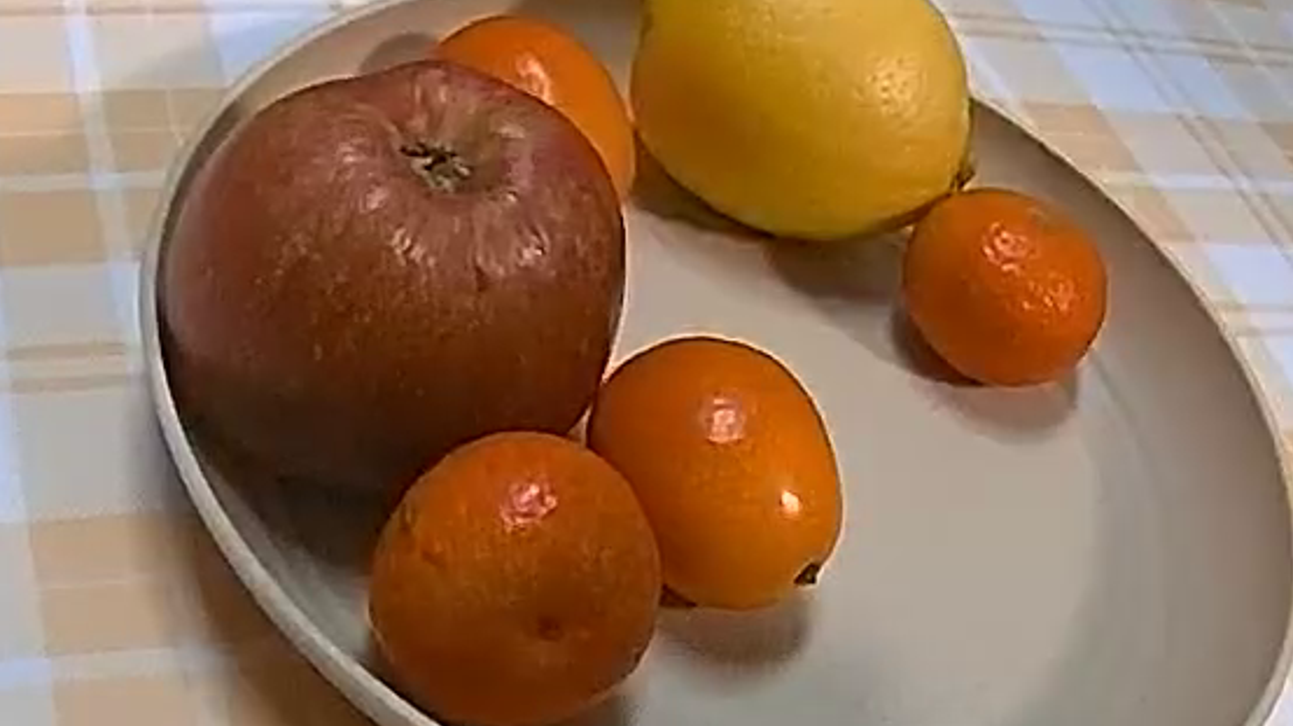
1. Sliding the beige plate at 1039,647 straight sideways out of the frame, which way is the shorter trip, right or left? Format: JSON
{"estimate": "right"}
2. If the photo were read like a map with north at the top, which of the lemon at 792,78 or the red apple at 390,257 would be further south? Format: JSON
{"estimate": "the red apple"}
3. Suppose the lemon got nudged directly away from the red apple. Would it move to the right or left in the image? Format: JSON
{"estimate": "right"}
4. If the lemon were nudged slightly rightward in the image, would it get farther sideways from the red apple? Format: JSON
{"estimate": "yes"}
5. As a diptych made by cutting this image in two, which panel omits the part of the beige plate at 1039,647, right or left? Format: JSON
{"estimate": "left"}
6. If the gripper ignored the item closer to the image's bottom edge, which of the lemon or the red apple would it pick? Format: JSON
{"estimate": "the lemon"}
